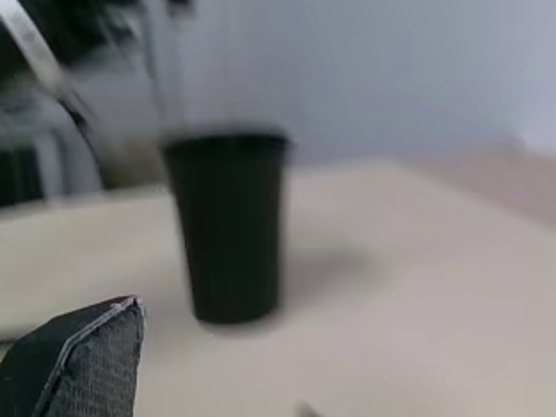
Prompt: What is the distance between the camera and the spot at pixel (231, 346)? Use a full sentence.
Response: In this image, the depth of the spot at pixel (231, 346) is roughly 0.411 m.

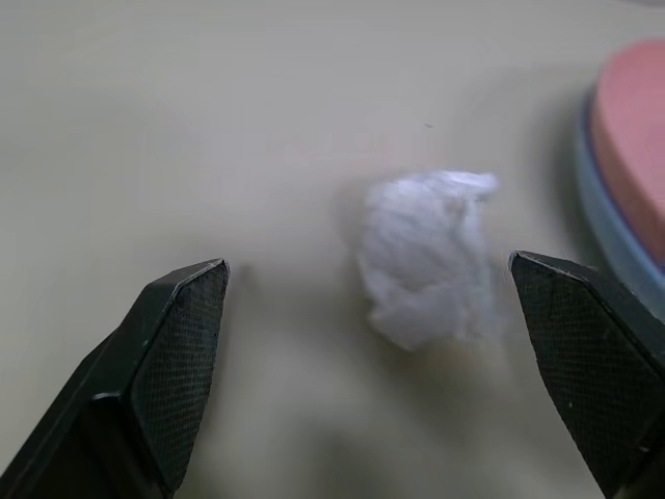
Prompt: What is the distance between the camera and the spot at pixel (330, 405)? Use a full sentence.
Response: In this image, the depth of the spot at pixel (330, 405) is roughly 0.091 m.

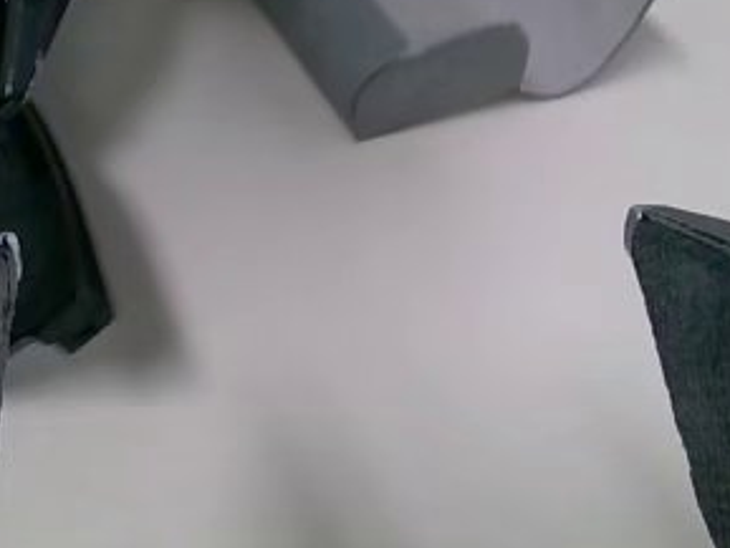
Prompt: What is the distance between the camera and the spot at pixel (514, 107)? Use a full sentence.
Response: In this image, the depth of the spot at pixel (514, 107) is roughly 0.298 m.

